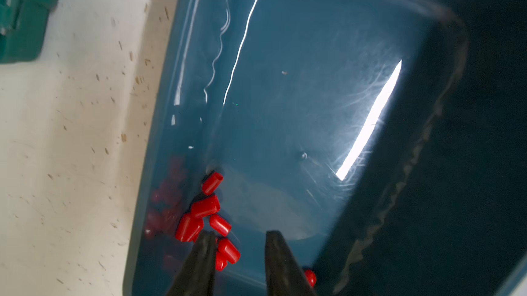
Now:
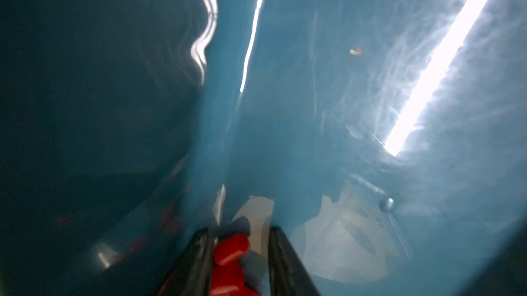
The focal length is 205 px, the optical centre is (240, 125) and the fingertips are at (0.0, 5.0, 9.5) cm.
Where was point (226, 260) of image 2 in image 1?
[208, 189]
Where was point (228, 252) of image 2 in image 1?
[210, 183]
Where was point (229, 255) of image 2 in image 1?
[210, 185]
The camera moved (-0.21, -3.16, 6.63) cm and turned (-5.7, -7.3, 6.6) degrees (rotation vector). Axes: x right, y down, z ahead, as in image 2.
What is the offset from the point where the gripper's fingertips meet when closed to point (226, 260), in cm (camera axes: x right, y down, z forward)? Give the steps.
Same point in image 1: (208, 189)
Lens distortion: small
Corrected for the turn = (208, 189) rotated by (5.7, 7.3, -6.6) degrees = (241, 168)
Shift in y = 168 − 260 = -92 px
Pixels from centre = 168 − 125 = 43 px
Depth = (focal length × move down − pixels from centre × move ahead) / shift = (205 × (-3.16) − 43 × 6.63) / (-92) = (-647.8 − 285.09) / (-92) = -932.89 / (-92) = 10.1 cm
Right of the camera ≈ -0.7 cm
Down from the camera ≈ 6.2 cm
From the fingertips = (right, down, depth) − fingertips = (-0.7, 6.2, 10.1) − (0.0, 5.0, 9.5) = (-0.7, 1.2, 0.6) cm
Between the fingers? maybe
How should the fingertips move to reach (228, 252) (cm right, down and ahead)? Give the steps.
Same point in image 1: (210, 183)
Lens distortion: small
Corrected for the turn = (210, 183) rotated by (5.7, 7.3, -6.6) degrees = (242, 163)
Shift in y = 163 − 252 = -89 px
Pixels from centre = 163 − 125 = 38 px
Depth = (focal length × move down − pixels from centre × move ahead) / shift = (205 × (-3.16) − 38 × 6.63) / (-89) = (-647.8 − 251.94) / (-89) = -899.74 / (-89) = 10.1 cm
Right of the camera ≈ -0.5 cm
Down from the camera ≈ 5.9 cm
From the fingertips = (right, down, depth) − fingertips = (-0.5, 5.9, 10.1) − (0.0, 5.0, 9.5) = (-0.5, 0.9, 0.6) cm
Between the fingers? maybe
